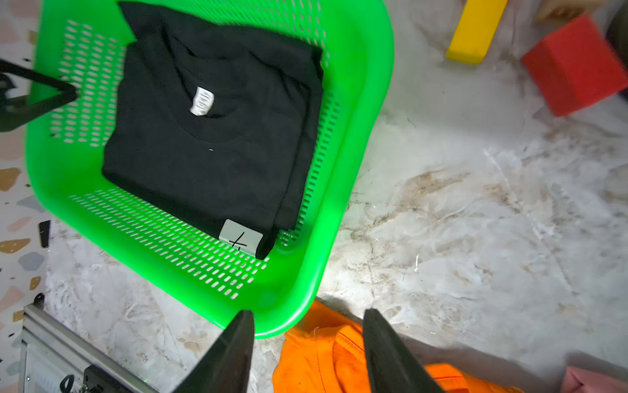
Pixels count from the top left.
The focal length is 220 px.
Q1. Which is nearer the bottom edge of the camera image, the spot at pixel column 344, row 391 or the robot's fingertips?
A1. the spot at pixel column 344, row 391

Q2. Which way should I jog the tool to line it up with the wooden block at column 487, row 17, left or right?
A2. right

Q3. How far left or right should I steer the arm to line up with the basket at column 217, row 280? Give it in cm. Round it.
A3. 9 left

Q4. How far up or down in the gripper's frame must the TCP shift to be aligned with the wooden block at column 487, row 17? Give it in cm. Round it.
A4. 13 up

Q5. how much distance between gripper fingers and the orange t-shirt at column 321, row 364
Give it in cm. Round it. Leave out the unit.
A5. 19

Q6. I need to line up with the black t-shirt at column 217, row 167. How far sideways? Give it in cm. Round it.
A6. 11 left

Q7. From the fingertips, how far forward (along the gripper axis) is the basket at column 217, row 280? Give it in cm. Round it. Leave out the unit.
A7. 9

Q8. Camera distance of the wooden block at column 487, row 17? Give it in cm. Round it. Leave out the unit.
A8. 19

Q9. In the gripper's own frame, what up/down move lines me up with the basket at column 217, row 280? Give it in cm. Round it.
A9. 7 down

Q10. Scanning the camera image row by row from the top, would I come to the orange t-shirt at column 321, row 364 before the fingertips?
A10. no

